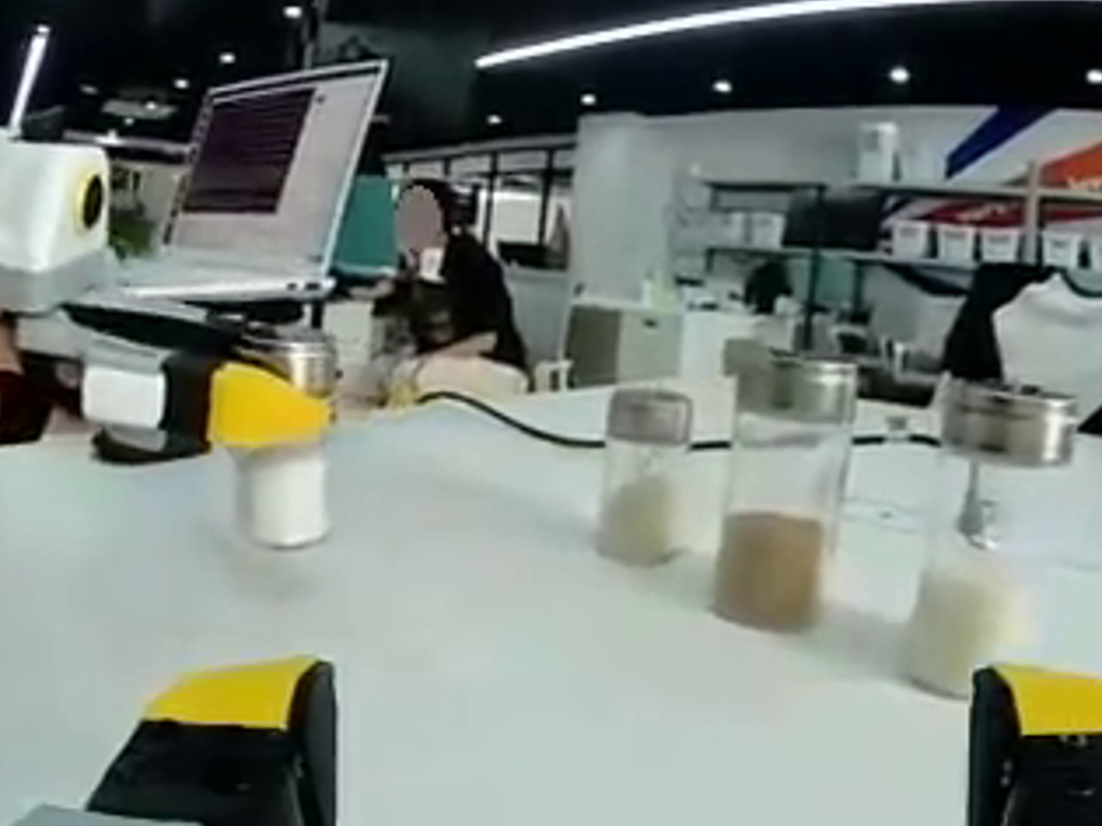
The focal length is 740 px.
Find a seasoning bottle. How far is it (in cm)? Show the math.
Location: (795, 397)
Edges: (728, 485), (843, 499)
Size in pixels = √((843 − 728)² + (499 − 485)²) = 116 px
Actual size ≈ 5.2 cm
Distance from the camera = focal length × actual size / size in pixels = 740 × 5.2 / 116 = 33.2 cm
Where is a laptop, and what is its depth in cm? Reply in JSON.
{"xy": [253, 229], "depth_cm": 74.4}
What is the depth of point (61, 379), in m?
0.210
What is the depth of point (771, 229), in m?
5.558
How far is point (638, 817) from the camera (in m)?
0.181
